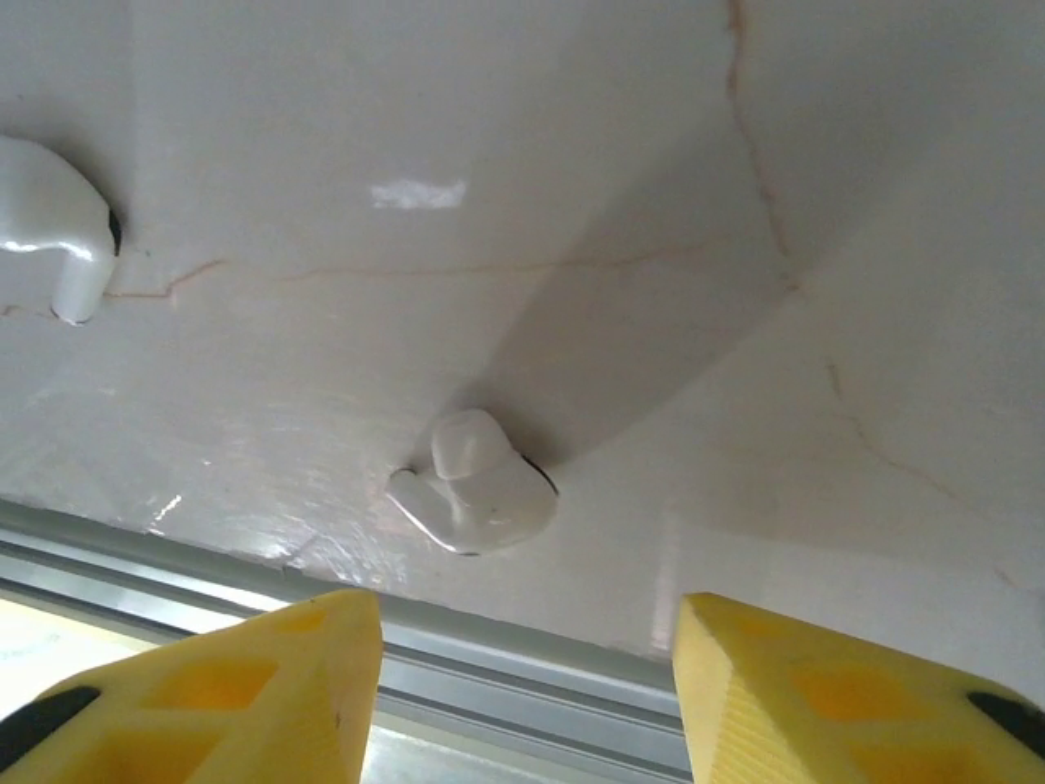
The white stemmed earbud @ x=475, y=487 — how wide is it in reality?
about 0.021 m
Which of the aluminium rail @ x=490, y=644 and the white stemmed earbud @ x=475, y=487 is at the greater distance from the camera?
the aluminium rail
